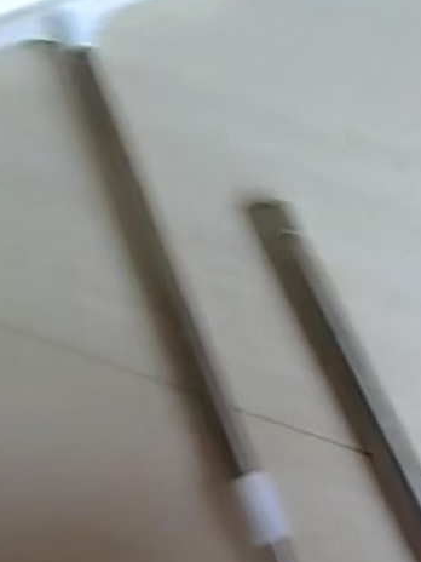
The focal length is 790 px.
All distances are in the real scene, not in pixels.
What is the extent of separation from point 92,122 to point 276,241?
15.5cm

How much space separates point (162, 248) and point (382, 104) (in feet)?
0.708

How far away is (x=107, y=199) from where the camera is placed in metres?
0.561

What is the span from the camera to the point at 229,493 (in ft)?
1.605

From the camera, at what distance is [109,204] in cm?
55.9

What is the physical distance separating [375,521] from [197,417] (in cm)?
12.9

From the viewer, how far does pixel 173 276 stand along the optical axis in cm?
52.8

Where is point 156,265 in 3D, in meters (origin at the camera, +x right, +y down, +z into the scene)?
(-0.034, -0.010, 0.534)

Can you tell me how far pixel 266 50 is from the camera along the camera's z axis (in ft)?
2.131

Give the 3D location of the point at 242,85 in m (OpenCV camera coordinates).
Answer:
(0.026, -0.153, 0.626)

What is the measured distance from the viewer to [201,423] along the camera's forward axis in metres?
0.506

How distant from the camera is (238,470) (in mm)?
490

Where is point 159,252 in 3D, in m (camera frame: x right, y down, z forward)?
(-0.033, -0.019, 0.534)

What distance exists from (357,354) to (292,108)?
21.5 centimetres

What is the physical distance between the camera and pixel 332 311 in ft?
1.687

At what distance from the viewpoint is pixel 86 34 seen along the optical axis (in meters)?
0.587
